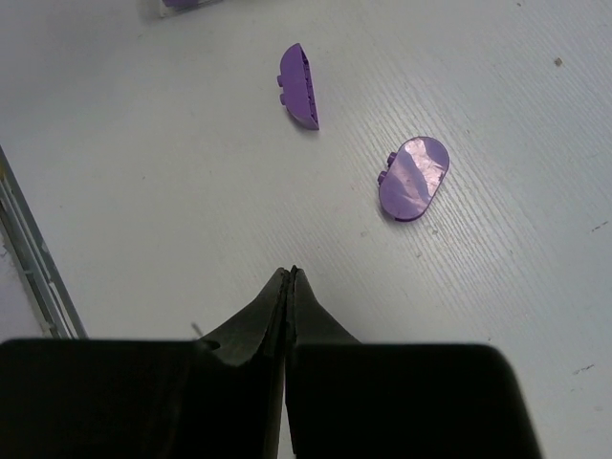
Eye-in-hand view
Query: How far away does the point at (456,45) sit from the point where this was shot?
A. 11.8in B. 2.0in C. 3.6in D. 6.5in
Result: A
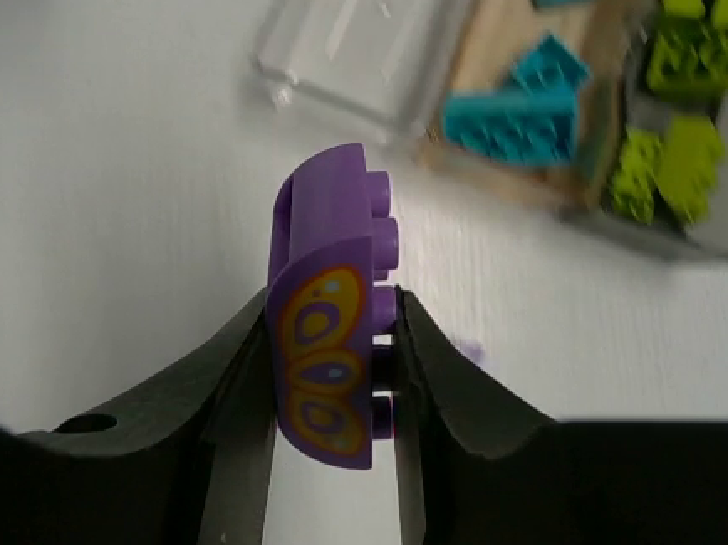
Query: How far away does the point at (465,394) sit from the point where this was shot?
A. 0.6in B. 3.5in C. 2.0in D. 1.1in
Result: B
